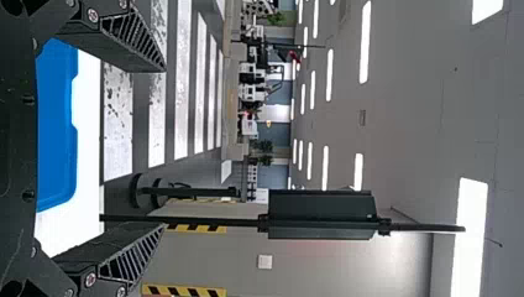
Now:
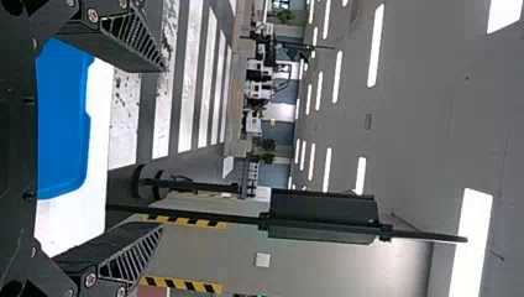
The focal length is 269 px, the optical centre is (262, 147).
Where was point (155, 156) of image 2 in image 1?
[151, 164]
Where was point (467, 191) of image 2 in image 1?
[463, 180]
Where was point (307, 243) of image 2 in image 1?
[308, 242]
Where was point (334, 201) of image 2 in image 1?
[332, 198]
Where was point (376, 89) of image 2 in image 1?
[368, 85]
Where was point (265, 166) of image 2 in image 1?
[263, 168]
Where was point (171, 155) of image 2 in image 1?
[167, 162]
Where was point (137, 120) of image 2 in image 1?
[131, 130]
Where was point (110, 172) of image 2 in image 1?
[107, 183]
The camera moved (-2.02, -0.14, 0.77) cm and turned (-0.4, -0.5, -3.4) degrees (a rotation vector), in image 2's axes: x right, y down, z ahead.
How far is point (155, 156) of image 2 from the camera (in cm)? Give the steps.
Same point in image 1: (151, 164)
Lens distortion: small
With the camera's turn undone = (151, 164) rotated by (0.4, 0.5, 3.4) degrees = (153, 156)
Parallax in x = 153 - 155 = -2 px, too small to triangulate
Depth by eye ≈ 270.4 cm
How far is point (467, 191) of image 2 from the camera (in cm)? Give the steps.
Same point in image 1: (463, 180)
Lens distortion: small
With the camera's turn undone = (463, 180) rotated by (0.4, 0.5, 3.4) degrees = (464, 190)
Parallax in x = 464 - 467 = -3 px, too small to triangulate
Depth by eye ≈ 205.2 cm
